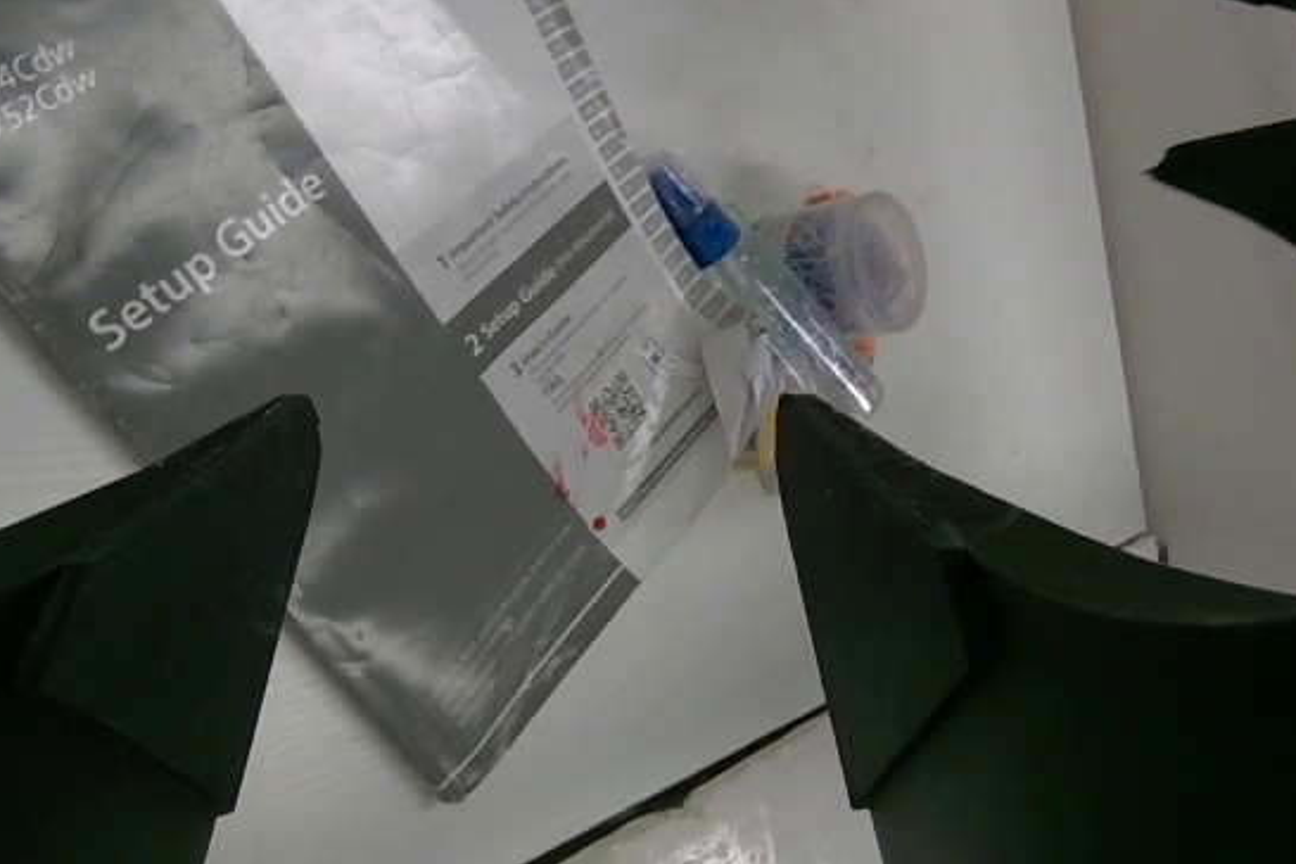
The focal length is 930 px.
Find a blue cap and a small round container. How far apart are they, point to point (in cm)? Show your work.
Blue cap: pixel (699, 221), depth ≈ 33.5 cm
Small round container: pixel (850, 245), depth ≈ 36.5 cm
Offset across the image ≈ 6.4 cm
Depth offset = 36.5 - 33.5 = 3.0 cm
Straight-line distance = sqrt(offset across the image^2 + depth offset^2) = sqrt(6.4^2 + 3.0^2) = 7.1 cm
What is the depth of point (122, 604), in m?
0.087
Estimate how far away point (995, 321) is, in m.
0.563
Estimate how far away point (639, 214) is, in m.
0.323
